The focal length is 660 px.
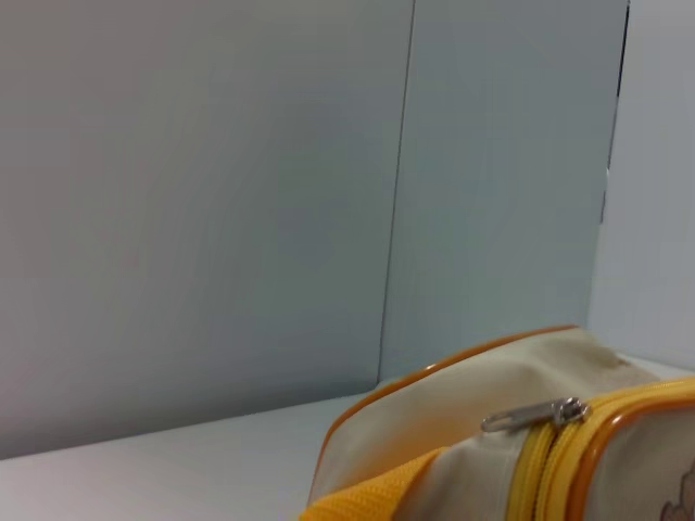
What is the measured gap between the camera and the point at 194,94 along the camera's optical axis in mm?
499

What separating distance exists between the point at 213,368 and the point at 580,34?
589 millimetres

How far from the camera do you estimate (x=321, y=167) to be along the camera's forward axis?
1.894ft

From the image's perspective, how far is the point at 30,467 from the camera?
45.3 centimetres

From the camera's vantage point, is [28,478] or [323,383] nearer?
[28,478]

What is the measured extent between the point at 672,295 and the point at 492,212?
29.7 cm

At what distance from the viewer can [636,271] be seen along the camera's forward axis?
0.891m

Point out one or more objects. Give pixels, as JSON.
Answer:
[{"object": "bag", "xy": [456, 403]}]

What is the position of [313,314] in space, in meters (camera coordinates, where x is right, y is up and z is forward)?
(-0.025, -0.047, 0.610)

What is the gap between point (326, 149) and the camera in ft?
1.901

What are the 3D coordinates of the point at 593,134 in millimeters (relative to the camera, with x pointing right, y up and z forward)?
(328, 168, 864)

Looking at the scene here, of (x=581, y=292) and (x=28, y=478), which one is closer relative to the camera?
(x=28, y=478)

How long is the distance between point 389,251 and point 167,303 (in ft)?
0.752

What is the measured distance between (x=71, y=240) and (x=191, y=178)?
0.320ft

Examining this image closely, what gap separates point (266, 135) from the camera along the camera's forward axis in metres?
0.541

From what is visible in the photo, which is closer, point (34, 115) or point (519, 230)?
point (34, 115)

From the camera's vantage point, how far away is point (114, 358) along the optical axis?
504 millimetres

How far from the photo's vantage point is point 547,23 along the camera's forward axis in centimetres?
75.6
